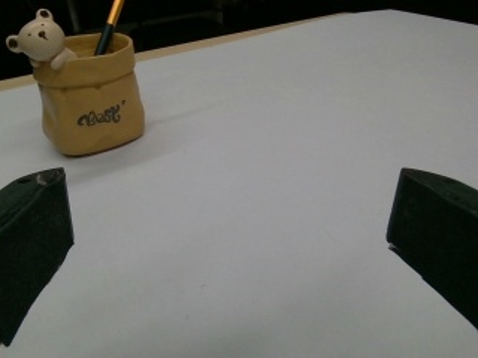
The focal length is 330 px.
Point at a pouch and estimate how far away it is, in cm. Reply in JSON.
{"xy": [90, 91], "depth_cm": 23.5}
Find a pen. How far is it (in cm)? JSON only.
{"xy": [109, 26], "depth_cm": 26.2}
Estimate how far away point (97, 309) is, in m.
0.160
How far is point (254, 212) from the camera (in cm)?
20.9
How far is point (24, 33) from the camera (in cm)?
20.3
